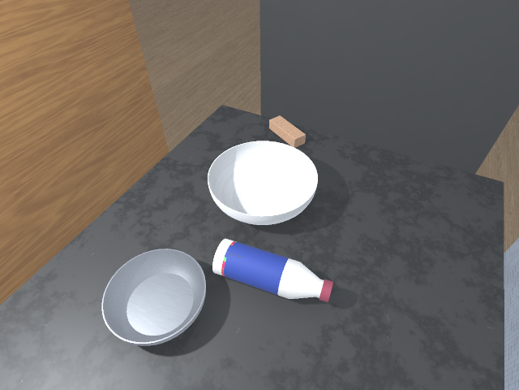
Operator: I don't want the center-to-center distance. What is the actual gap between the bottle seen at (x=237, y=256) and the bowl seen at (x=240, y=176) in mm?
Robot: 39 millimeters
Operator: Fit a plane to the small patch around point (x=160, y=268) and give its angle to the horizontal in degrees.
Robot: 40°
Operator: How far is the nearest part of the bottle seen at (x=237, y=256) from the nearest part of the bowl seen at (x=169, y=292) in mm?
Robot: 16 millimeters
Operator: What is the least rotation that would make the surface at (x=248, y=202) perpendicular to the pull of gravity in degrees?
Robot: 0°
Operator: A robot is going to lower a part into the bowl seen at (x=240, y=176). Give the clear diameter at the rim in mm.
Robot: 194 millimeters
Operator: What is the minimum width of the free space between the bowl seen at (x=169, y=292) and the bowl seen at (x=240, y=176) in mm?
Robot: 94 millimeters
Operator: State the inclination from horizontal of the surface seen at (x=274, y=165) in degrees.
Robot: 39°
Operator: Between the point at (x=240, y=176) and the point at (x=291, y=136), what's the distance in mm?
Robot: 162 millimeters
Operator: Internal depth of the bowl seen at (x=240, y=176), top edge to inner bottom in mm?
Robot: 63 millimeters
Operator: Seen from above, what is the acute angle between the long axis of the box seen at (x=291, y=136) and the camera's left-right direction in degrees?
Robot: 55°
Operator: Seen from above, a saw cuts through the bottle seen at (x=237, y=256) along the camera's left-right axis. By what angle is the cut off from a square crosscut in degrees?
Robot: 68°
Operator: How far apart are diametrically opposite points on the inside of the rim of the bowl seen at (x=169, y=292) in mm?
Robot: 139 millimeters
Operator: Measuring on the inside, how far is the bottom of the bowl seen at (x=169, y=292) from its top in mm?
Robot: 34 millimeters
